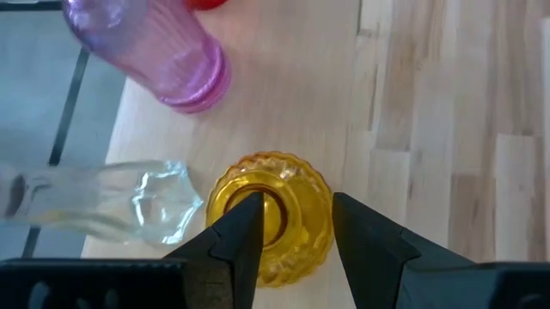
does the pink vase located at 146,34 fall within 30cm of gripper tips yes
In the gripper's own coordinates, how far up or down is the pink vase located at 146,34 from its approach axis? up by 6.6cm
